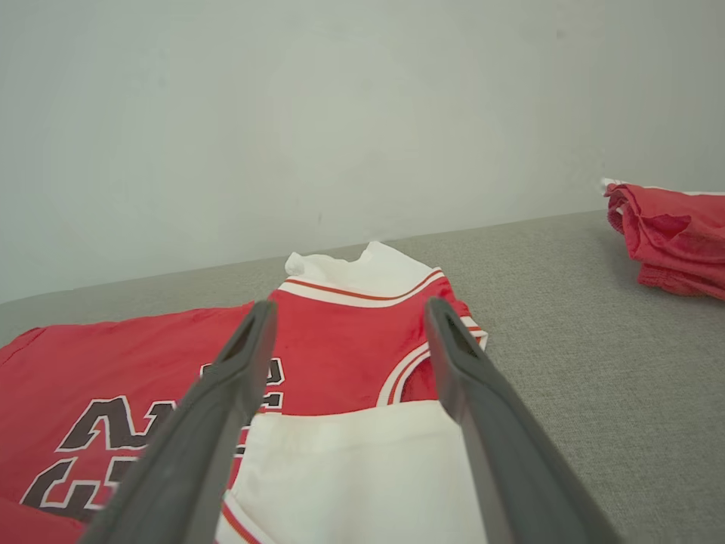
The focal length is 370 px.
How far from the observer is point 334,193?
634 millimetres

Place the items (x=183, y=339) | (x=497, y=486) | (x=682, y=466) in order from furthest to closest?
(x=183, y=339) > (x=682, y=466) > (x=497, y=486)

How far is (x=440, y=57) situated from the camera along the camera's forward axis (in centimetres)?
54.8

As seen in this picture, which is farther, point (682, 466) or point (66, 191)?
point (66, 191)

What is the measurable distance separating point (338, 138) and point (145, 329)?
39.8cm

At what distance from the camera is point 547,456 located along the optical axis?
6.2 cm

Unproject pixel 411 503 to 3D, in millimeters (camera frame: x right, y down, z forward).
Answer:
(24, 115, 175)

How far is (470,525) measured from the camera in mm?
159

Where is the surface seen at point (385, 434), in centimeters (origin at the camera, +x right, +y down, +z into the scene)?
(1.3, 9.4, 20.9)

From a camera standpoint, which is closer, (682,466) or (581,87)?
(682,466)

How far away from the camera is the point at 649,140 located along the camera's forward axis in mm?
569

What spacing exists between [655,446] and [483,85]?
52.1 centimetres

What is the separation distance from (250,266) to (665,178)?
651 millimetres

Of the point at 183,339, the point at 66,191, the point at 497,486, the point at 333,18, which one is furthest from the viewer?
the point at 66,191

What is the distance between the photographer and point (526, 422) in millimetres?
69

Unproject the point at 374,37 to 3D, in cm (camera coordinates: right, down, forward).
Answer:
(1.7, -32.9, 54.3)

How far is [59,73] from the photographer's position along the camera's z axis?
584mm

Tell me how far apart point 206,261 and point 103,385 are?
0.428 metres

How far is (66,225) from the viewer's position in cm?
68.6

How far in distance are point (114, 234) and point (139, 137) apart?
192 millimetres

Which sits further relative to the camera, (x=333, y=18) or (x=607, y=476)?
(x=333, y=18)

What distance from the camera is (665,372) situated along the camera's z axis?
222mm

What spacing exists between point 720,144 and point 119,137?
3.117 feet
